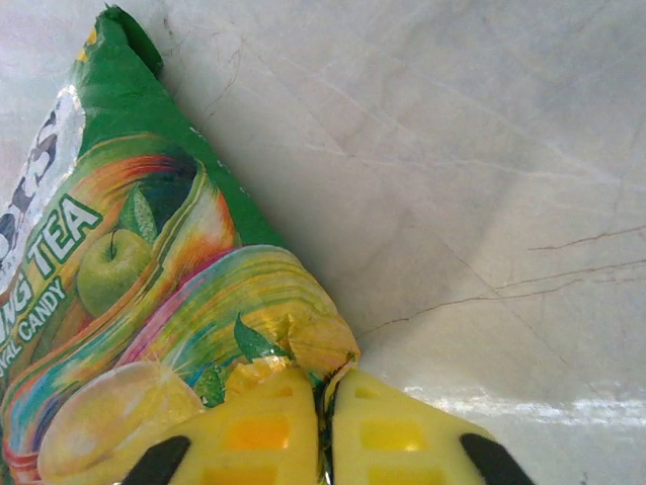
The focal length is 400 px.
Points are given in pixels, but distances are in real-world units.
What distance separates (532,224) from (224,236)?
0.212 feet

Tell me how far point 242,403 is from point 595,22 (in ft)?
0.28

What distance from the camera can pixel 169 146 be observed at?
0.314ft

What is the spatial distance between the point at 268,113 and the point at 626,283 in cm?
8.4

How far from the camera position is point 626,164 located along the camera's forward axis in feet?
0.21

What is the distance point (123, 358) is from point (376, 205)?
0.07 meters

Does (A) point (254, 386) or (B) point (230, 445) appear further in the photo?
(A) point (254, 386)

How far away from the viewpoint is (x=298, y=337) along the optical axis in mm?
85

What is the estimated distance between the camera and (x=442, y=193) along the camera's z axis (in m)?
0.08

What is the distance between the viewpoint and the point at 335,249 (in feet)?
0.34

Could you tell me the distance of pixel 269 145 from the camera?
0.10 metres

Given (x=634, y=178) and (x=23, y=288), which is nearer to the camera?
(x=634, y=178)

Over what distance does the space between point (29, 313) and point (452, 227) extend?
0.11 metres

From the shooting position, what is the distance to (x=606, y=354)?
75 millimetres

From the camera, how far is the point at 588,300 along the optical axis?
0.07m

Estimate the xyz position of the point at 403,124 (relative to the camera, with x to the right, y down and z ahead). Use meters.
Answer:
(0.017, -0.025, 0.083)

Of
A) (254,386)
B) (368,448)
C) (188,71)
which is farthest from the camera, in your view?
(188,71)

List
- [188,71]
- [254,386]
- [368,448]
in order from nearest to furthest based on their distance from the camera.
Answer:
[368,448] < [254,386] < [188,71]

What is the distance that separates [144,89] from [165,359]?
6.7 centimetres

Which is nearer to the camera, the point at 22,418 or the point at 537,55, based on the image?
the point at 537,55

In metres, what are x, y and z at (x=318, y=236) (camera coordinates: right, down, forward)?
(-0.001, -0.002, 0.104)

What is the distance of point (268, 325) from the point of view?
0.283 ft

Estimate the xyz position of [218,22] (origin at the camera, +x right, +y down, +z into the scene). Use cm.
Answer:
(-2.7, -5.6, 10.0)
